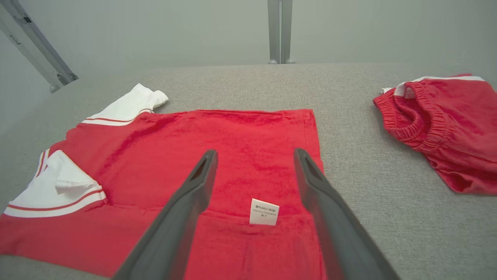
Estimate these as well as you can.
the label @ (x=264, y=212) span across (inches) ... 1
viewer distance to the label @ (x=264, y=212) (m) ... 0.18
